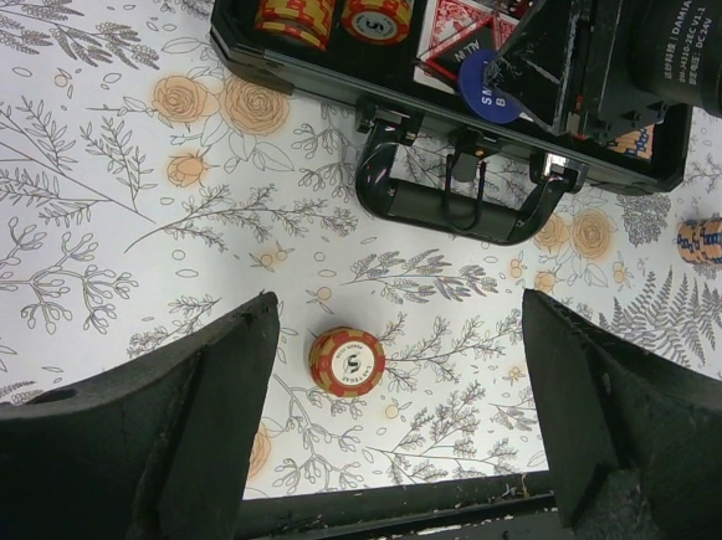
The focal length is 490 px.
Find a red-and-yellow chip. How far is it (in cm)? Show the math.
Location: (346, 356)
Edge pixels: (310, 361), (384, 361)
Size in the image = 384 - 310 = 74 px
True size: about 4.4 cm
Distance from the camera = focal length * true size / size in the image = 490 * 4.4 / 74 = 29.1 cm
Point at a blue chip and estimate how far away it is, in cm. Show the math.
Location: (485, 102)
Edge pixels: (471, 55), (500, 123)
Size in the image = sqrt((500 - 471)^2 + (123 - 55)^2) = 74 px
True size: about 4.5 cm
Distance from the camera = focal length * true size / size in the image = 490 * 4.5 / 74 = 29.8 cm
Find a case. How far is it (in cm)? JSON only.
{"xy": [368, 77], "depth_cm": 26.3}
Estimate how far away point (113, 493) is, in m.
0.066
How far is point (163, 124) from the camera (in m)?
0.268
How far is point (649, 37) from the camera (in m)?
0.183
